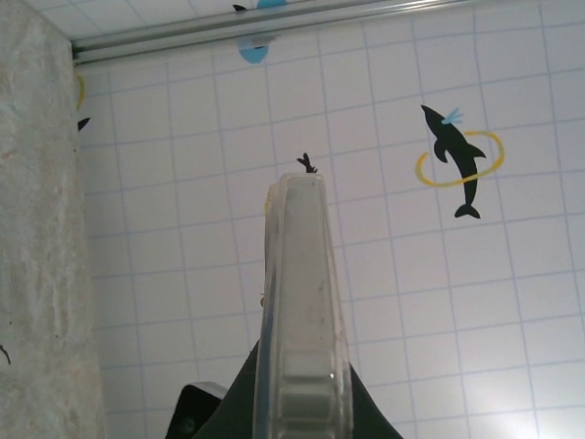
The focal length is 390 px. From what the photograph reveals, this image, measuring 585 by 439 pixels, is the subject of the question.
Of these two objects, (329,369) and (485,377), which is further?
(485,377)

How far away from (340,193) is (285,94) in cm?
17.9

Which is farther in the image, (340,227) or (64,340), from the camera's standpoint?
(340,227)

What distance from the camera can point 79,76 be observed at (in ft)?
2.069

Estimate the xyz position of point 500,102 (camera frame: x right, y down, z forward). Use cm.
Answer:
(31.8, -17.9, 58.8)

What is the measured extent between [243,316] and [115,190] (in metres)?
0.291

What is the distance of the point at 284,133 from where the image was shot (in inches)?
23.89

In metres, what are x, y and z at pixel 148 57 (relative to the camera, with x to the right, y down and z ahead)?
(-0.234, -0.263, 0.622)

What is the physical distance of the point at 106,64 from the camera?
62.6 cm

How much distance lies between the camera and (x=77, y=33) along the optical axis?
588 mm

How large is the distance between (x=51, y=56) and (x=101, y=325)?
40.2 cm

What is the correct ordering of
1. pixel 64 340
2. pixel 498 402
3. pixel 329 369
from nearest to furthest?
pixel 329 369 < pixel 64 340 < pixel 498 402

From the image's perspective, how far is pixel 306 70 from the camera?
1.998 feet

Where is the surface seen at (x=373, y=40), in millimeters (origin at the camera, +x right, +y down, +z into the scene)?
(127, -280, 604)

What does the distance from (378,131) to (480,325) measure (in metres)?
0.333

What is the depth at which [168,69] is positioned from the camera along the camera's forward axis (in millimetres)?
623

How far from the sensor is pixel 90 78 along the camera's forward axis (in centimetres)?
63.0

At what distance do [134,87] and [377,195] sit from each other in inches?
16.86

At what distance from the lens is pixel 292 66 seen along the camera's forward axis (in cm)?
61.0

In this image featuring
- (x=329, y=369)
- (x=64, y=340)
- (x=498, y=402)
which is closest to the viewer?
(x=329, y=369)

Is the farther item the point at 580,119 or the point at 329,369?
the point at 580,119

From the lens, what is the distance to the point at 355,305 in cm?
58.8

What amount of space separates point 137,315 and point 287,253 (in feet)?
1.971
